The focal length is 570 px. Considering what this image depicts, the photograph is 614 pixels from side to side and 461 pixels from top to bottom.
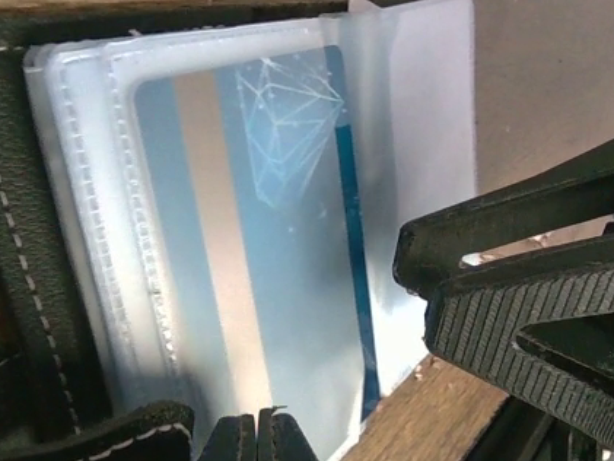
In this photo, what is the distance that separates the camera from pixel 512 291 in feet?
0.333

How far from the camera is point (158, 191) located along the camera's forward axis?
83 mm

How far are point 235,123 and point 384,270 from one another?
6.0cm

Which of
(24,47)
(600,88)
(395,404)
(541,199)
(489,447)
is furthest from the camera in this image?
(600,88)

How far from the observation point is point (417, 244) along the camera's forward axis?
0.422 feet

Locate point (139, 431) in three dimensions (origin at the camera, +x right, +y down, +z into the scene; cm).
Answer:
(-1.9, 2.2, 6.2)

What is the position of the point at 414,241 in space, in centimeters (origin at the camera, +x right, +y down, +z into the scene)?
(2.3, 0.2, 12.8)

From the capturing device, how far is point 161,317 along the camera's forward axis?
8.6 centimetres

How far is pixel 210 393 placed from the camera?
3.76 inches

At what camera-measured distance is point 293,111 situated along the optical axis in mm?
106

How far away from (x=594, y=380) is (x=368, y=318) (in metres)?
0.047

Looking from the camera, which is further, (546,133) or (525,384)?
(546,133)

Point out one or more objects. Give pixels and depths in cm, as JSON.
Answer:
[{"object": "credit card", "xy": [263, 253], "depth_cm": 10.3}]

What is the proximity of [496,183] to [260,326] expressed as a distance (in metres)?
0.155

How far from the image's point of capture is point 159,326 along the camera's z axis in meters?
0.086

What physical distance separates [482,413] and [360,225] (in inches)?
6.06

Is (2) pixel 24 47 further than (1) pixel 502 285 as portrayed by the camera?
No

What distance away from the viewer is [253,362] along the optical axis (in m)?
0.104
